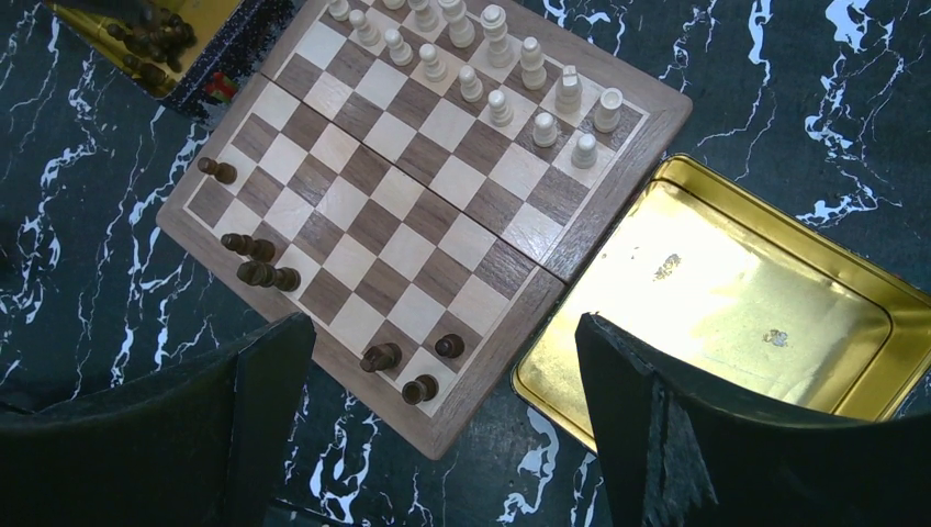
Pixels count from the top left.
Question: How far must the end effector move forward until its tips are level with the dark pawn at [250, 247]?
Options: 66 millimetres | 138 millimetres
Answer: 138 millimetres

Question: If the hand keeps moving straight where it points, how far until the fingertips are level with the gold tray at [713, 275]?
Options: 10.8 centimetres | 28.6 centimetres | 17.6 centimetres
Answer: 10.8 centimetres

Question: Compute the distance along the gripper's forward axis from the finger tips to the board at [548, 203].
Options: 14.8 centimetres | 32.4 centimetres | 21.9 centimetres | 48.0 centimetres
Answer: 14.8 centimetres

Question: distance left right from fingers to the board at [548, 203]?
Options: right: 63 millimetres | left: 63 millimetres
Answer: right: 63 millimetres

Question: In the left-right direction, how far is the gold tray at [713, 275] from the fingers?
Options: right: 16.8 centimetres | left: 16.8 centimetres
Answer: right: 16.8 centimetres

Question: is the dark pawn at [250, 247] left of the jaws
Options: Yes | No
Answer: Yes

